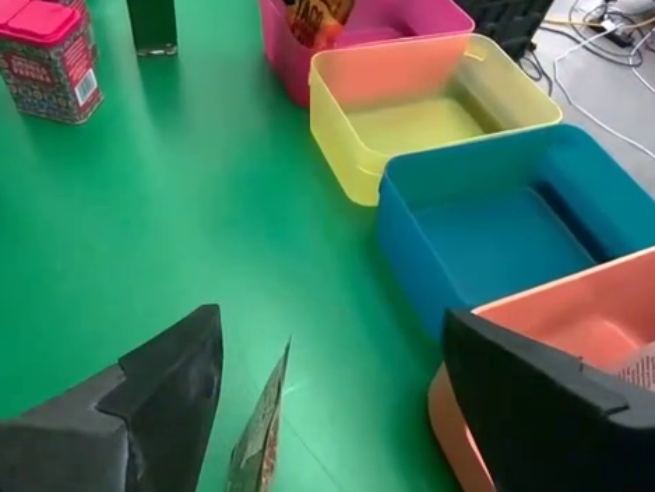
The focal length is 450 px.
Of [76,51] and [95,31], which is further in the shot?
[95,31]

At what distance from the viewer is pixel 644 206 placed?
344 mm

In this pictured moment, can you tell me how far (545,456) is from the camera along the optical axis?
0.239 ft

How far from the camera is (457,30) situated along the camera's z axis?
45.9 cm

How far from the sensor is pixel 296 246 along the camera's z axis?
0.344 metres

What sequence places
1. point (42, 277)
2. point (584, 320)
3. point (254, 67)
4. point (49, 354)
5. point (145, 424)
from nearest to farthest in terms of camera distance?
point (145, 424) < point (49, 354) < point (42, 277) < point (584, 320) < point (254, 67)

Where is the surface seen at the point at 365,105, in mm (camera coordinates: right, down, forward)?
(36, -136, 443)

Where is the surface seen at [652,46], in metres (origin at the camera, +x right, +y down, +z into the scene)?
(1.727, -1.061, 2.517)

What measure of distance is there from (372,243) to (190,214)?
0.469ft

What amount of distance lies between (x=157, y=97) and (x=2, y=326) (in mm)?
242

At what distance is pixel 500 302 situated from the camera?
248mm

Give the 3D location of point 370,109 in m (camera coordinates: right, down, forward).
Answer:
(0.042, -0.133, 0.447)

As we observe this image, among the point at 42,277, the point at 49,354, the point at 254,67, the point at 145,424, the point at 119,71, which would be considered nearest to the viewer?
the point at 145,424

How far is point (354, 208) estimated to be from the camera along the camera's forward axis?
0.374 meters

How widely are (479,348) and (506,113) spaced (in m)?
0.392

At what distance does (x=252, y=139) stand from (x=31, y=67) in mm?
182

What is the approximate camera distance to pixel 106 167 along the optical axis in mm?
357

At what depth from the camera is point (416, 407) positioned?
0.950 feet

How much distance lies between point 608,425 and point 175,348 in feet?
0.214

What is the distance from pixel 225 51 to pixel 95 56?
129 mm

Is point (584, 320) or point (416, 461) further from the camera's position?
point (584, 320)

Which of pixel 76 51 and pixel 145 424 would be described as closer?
pixel 145 424

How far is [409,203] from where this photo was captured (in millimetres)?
372
